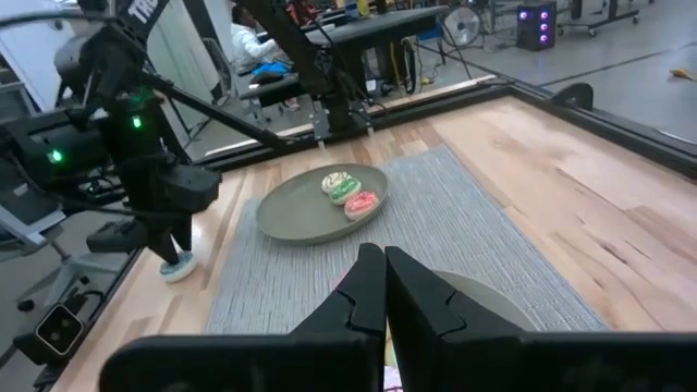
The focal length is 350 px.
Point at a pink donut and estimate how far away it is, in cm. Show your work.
Pixel: (359, 206)
Opposite edges: (346, 212), (376, 197)
Apparent size = sqrt((376 - 346)^2 + (212 - 197)^2) = 34 px
True size: about 4.6 cm
Distance = focal length * true size / apparent size = 350 * 4.6 / 34 = 47.4 cm
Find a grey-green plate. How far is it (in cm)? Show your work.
Pixel: (301, 219)
Opposite edges: (257, 221), (386, 189)
Apparent size = sqrt((386 - 257)^2 + (221 - 189)^2) = 133 px
True size: about 18.7 cm
Distance = focal length * true size / apparent size = 350 * 18.7 / 133 = 49.2 cm
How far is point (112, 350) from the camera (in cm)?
38.0
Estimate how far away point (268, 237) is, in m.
0.496
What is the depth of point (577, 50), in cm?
356.8
